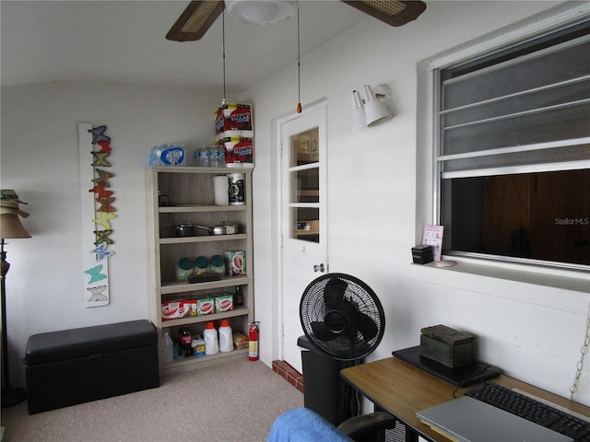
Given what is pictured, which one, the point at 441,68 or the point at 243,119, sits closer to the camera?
the point at 441,68

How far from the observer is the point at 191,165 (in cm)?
371

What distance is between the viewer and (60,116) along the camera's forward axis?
3.21m

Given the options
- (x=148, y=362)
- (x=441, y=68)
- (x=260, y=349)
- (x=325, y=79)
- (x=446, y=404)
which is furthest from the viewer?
(x=260, y=349)

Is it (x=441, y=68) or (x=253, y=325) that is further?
(x=253, y=325)

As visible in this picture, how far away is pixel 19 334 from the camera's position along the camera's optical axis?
10.2 ft

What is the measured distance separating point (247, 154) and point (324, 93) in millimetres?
1156

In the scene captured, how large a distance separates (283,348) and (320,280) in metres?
1.64

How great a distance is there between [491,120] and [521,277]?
69 centimetres

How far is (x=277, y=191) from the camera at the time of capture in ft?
10.9

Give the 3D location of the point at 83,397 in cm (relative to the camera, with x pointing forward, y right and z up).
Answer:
(290, -155, -129)

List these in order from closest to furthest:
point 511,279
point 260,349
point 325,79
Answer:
point 511,279 < point 325,79 < point 260,349

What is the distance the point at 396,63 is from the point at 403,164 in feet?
1.74

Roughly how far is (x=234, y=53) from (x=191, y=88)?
104 cm

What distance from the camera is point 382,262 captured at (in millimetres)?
2195

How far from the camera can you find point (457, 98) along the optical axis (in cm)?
192

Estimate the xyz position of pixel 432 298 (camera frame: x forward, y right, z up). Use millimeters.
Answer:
(1897, 658, -372)

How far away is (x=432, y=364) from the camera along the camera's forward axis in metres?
1.65

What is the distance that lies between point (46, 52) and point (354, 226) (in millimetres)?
2207

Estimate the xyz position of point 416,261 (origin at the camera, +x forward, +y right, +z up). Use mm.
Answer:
(1948, 595, -197)

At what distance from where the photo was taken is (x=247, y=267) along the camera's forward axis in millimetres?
3689

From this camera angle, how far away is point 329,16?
220 centimetres
